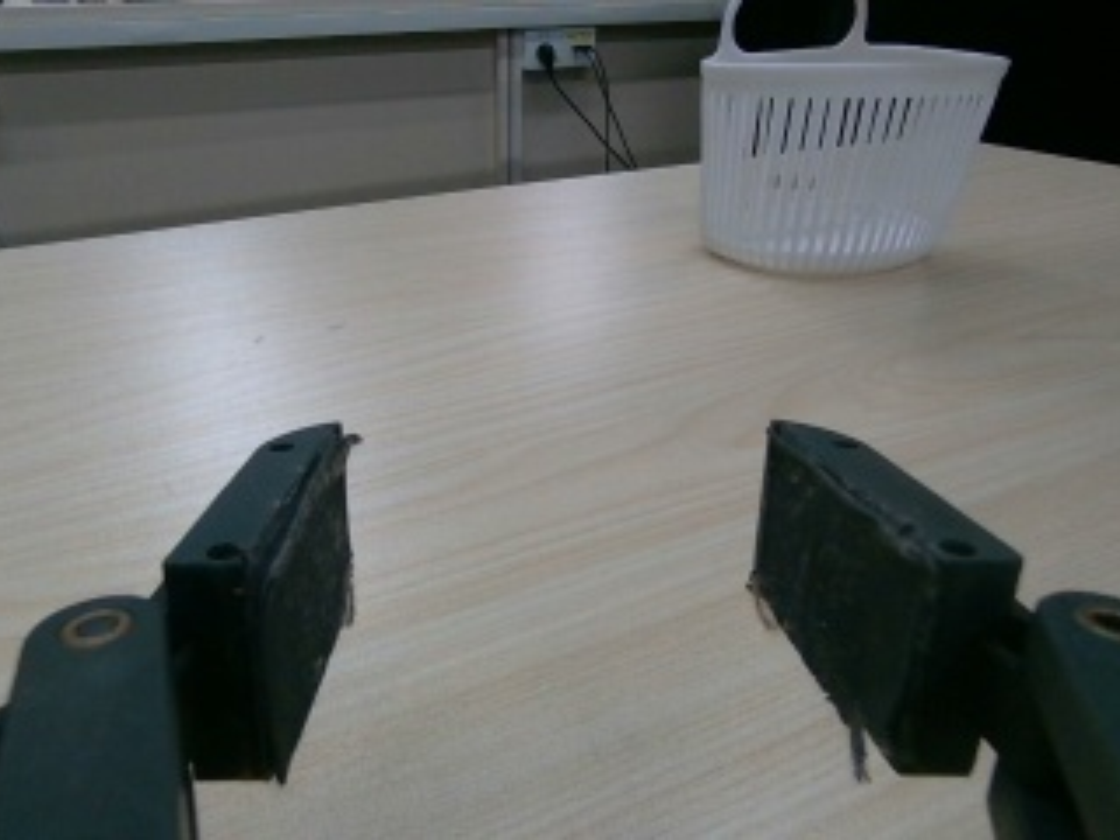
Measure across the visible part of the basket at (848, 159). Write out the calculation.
Actual size ~ 13.3 cm
Edges: (701, 93), (956, 192)
Size in the image = sqrt((956 - 701)**2 + (192 - 93)**2) = 274 px
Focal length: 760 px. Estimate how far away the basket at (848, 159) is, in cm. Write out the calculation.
Distance from the camera = focal length * actual size / size in the image = 760 * 13.3 / 274 = 36.9 cm
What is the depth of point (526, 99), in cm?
169.9
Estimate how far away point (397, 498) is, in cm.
23.5
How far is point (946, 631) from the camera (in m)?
0.069
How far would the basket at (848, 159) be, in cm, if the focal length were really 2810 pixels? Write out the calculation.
Distance from the camera = focal length * actual size / size in the image = 2810 * 13.3 / 274 = 136.4 cm
